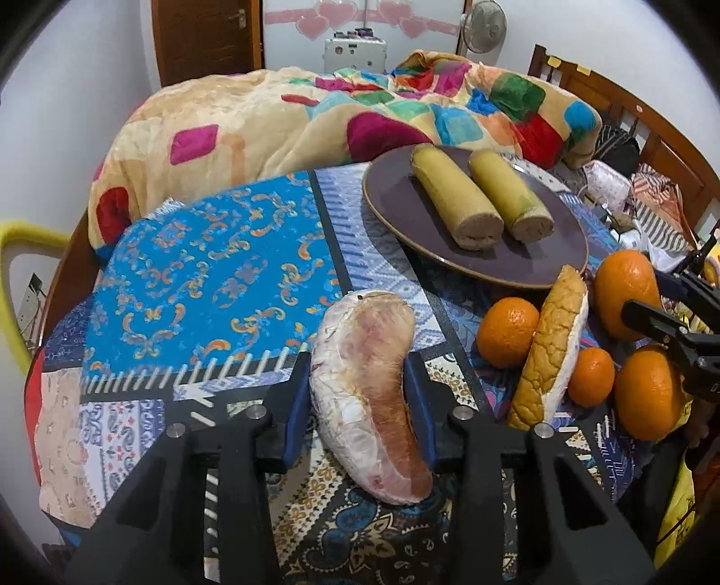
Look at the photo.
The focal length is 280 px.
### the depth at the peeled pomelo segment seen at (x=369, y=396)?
Estimated at 10.0 cm.

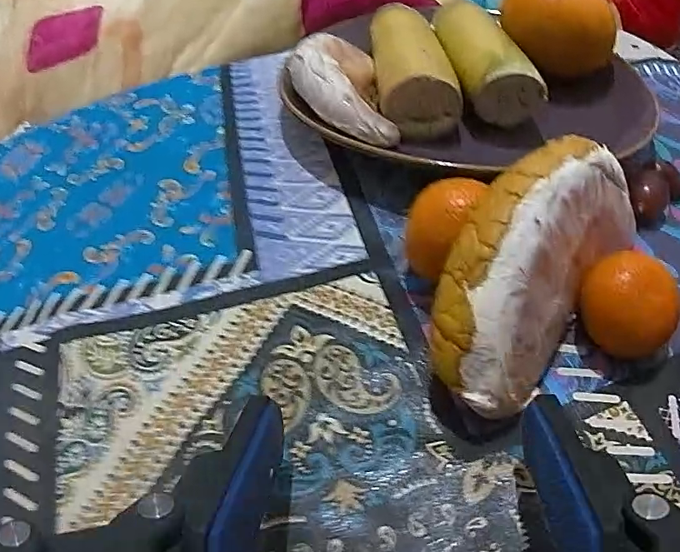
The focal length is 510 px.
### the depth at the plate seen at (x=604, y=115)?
Estimated at 22.7 cm.

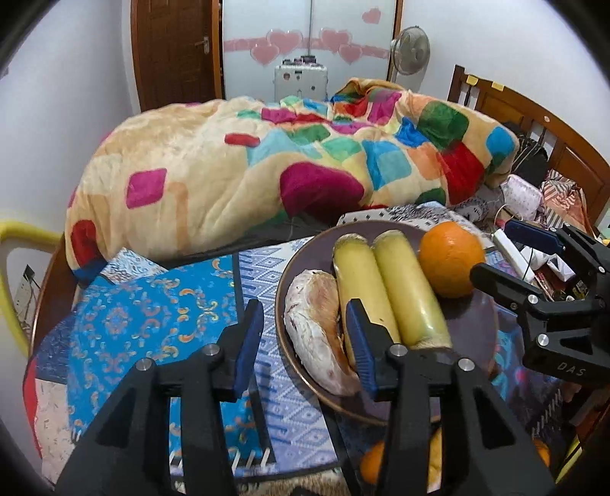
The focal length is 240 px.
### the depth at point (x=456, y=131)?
Estimated at 48.3 cm.

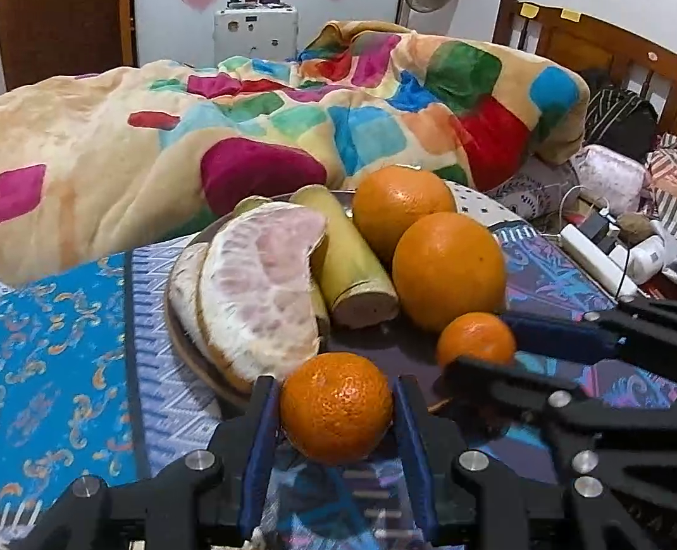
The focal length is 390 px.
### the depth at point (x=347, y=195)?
Estimated at 29.5 cm.

